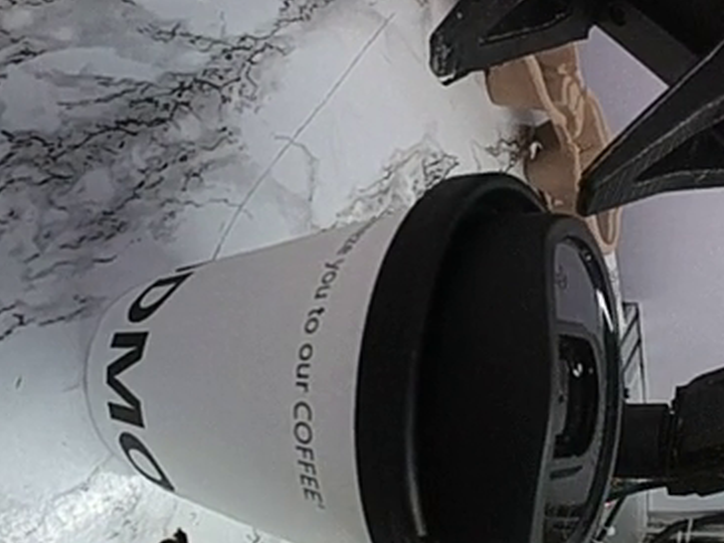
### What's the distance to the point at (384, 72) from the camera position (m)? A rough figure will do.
~0.30 metres.

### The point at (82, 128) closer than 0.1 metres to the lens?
No.

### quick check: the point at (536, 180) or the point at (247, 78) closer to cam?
The point at (247, 78).

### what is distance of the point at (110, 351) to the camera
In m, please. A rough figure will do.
~0.16 metres.

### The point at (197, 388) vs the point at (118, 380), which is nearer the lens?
The point at (197, 388).

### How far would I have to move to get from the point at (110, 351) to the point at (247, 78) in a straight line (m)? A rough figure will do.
~0.11 metres.

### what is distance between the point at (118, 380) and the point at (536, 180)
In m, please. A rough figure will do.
~0.34 metres.

